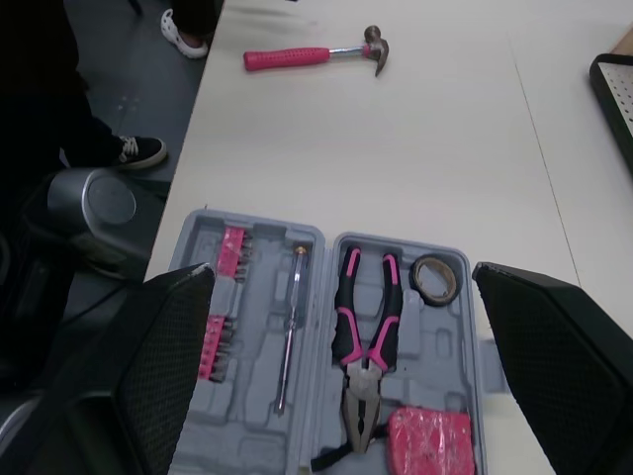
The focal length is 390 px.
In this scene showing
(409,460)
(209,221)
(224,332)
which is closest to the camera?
(409,460)

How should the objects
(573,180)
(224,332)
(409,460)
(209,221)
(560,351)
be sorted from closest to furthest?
(560,351) → (409,460) → (224,332) → (209,221) → (573,180)

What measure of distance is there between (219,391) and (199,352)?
0.629 ft

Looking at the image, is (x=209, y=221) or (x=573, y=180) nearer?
(x=209, y=221)

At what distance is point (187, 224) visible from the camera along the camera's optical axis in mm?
318

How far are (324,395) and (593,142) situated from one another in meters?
0.436

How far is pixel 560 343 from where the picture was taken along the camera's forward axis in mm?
68

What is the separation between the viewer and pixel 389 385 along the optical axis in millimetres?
282

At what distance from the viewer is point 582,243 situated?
38.5 centimetres

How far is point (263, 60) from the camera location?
42.3 centimetres

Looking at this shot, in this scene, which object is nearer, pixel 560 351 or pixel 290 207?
pixel 560 351

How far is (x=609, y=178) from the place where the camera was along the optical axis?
0.431 meters

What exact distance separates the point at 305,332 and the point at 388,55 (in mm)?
369

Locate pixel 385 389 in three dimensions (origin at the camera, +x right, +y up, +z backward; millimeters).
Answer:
(50, -109, -281)

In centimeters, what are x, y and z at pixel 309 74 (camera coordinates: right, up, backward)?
(-0.9, 19.3, -45.0)

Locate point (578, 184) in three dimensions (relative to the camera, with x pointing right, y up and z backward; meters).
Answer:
(0.288, 0.061, -0.422)

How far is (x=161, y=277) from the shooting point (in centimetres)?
8.4

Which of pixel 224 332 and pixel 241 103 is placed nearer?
pixel 224 332

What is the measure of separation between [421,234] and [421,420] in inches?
6.60

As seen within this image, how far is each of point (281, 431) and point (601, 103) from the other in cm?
53.2

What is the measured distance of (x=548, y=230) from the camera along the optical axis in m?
0.389

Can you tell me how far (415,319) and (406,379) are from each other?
47mm

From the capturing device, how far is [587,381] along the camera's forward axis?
6.2 centimetres
